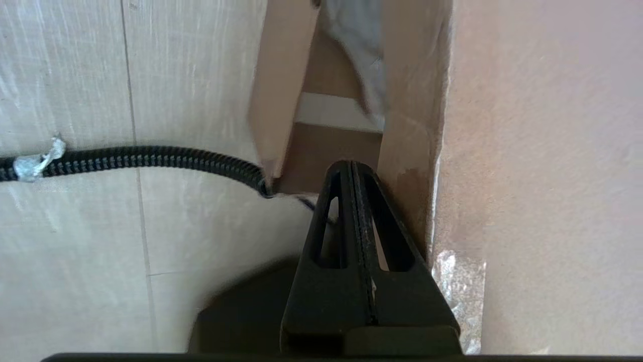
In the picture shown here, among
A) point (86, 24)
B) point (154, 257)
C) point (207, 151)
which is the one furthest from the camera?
point (154, 257)

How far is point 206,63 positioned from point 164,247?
0.253m

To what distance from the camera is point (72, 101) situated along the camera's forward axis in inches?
11.86

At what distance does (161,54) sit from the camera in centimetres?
30.7

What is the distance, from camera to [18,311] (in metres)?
0.408

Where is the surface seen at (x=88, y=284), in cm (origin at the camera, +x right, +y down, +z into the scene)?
(-30.4, 13.0, 42.6)

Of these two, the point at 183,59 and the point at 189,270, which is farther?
the point at 189,270

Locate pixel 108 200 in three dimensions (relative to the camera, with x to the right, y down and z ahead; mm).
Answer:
(-240, 18, 369)

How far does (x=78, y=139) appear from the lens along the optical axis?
32.2 cm

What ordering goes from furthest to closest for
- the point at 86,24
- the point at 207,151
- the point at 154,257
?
the point at 154,257 → the point at 207,151 → the point at 86,24

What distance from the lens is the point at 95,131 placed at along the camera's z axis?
12.74 inches

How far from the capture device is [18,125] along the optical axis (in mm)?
296

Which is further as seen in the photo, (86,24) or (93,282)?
(93,282)

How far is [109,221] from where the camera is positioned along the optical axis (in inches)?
15.16

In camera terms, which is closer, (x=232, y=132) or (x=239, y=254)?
(x=232, y=132)

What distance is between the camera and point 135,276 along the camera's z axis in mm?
449

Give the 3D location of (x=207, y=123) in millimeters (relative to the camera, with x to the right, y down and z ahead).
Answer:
(-125, -70, 366)

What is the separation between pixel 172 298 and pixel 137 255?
0.112 m

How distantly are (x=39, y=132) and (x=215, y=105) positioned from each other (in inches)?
6.41

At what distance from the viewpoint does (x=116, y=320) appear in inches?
18.97

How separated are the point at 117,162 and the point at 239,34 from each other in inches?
7.04

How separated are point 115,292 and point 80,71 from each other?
30.5cm

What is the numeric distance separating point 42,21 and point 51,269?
0.285m
